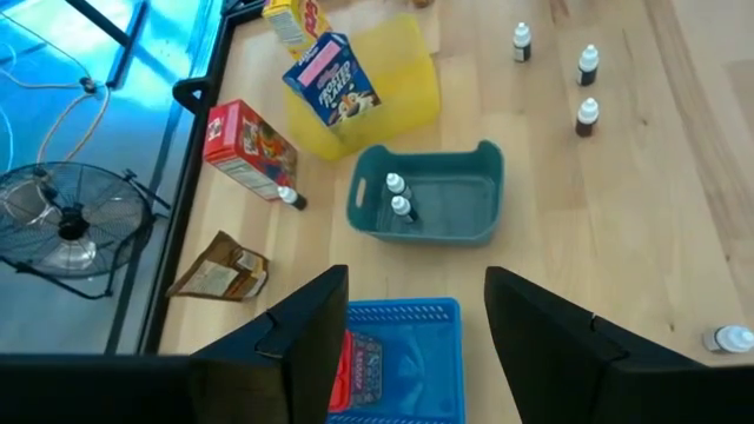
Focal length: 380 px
Is a rightward sweep from the image centre the one that risks meeting the small bottle @ column 590, row 54?
a. no
b. yes
=> b.
When the small bottle @ column 590, row 54 is dragged toward the photo's centre, which side of it leads, left or right?
a. right
b. left
=> b.
Between the red carton @ column 250, row 152 and the image centre, which has the smaller pixel x-coordinate, the object or the centre?
a. the centre
b. the object
=> b.
